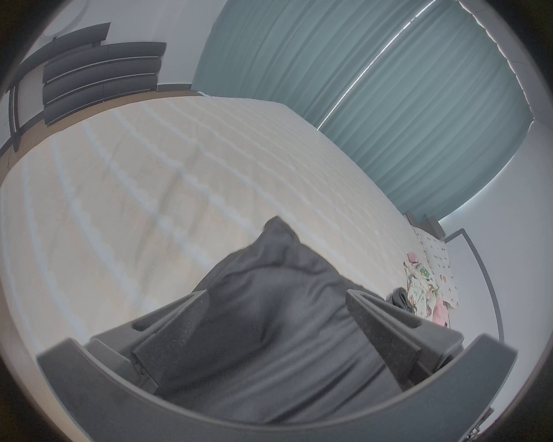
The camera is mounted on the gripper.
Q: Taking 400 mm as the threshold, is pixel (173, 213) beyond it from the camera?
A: No.
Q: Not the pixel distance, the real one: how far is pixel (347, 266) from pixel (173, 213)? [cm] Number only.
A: 32.1
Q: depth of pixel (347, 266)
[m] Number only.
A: 0.287
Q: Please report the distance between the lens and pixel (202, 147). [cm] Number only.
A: 26.1
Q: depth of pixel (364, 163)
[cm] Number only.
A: 127.0
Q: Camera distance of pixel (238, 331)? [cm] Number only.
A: 13.2
